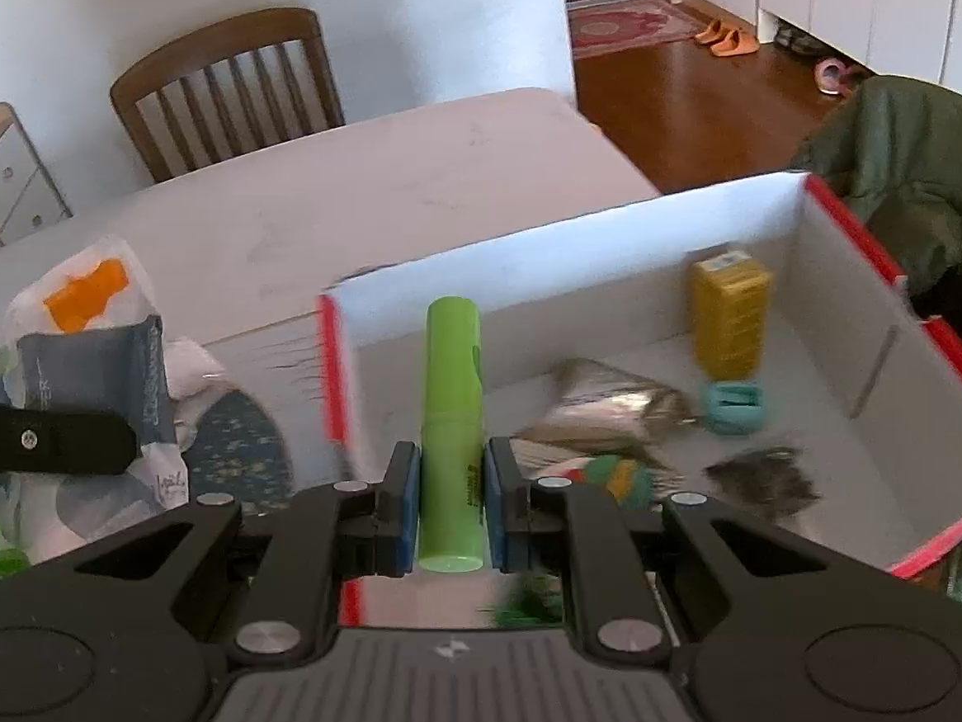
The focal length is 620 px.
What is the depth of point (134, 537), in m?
0.08
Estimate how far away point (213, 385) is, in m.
0.43
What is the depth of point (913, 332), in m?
0.23
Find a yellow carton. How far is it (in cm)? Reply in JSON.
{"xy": [731, 319], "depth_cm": 31.2}
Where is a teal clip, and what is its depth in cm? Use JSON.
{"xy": [733, 410], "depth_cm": 31.3}
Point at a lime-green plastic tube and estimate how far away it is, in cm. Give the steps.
Pixel: (453, 427)
Endpoints: (421, 436), (483, 433)
Apparent size = √((483 − 421)² + (436 − 433)²) = 62 px
Physical size ≈ 1.5 cm
Distance from the camera = focal length × physical size / apparent size = 620 × 1.5 / 62 = 15.0 cm
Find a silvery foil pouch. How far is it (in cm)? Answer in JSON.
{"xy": [610, 410], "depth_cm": 29.6}
